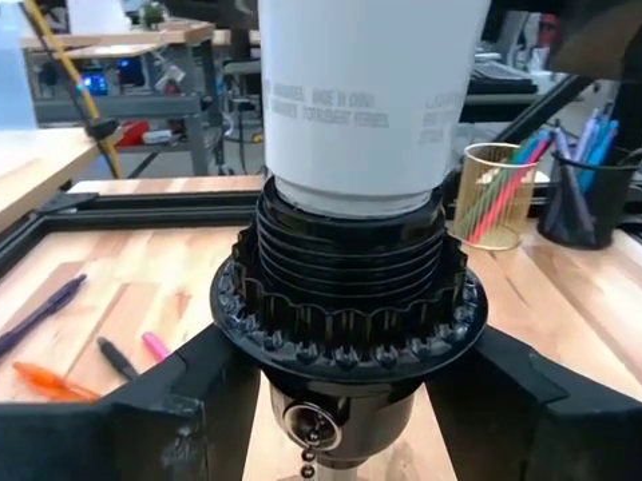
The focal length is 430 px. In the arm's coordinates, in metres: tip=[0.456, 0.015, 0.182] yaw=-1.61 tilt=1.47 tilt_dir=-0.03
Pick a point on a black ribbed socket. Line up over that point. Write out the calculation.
Black ribbed socket: at (347, 289)
Where the gripper would land: below the picture
Offset right in the picture ≈ -0.003 m
Offset up in the picture ≈ -0.029 m, after correcting for the viewing angle (in raw pixels, the point is above the landing spot)
Picture right, in the arm's axes = (cos(yaw), sin(yaw)) = (cos(-1.61), sin(-1.61)) = (-0.039, -0.999)
Picture up, in the arm's axes = (-sin(yaw), cos(yaw)) = (0.999, -0.039)
Move = offset right · picture right + offset up · picture up = -0.003 · (-0.039, -0.999) + (-0.029) · (0.999, -0.039) = (-0.029, 0.004) m
Target = tip + move = (0.456, 0.015) + (-0.029, 0.004) = (0.427, 0.019) m
Length of the move = √((-0.029)² + 0.004²) = 0.029 m
Lined up to begin with (within 0.02 m)? 0.029 ≥ 0.02, so no
